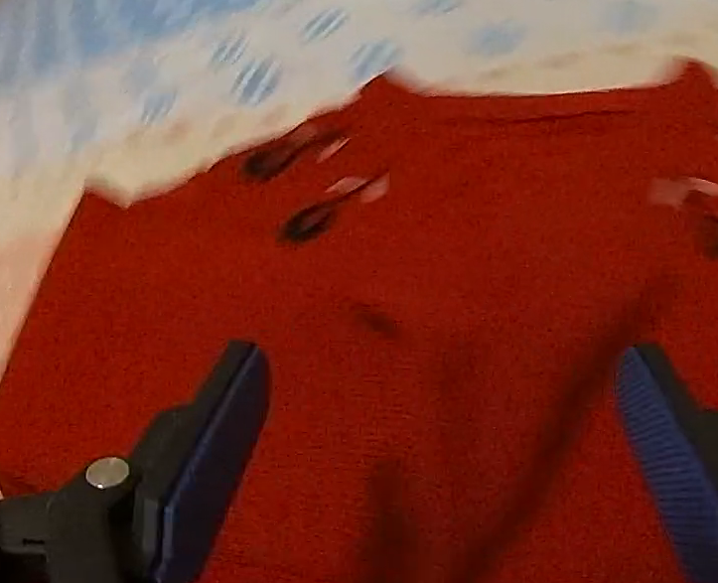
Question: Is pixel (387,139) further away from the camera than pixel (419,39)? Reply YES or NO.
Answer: NO

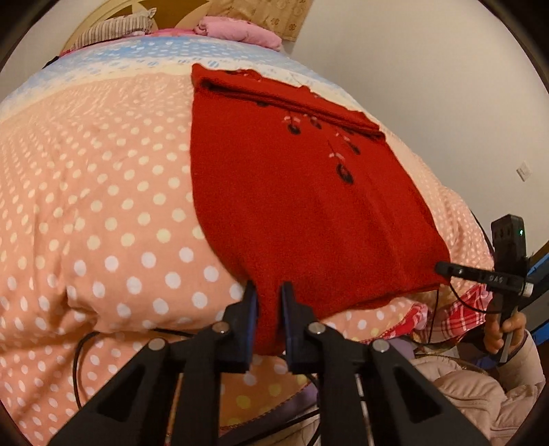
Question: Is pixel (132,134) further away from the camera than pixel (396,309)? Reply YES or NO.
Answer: NO

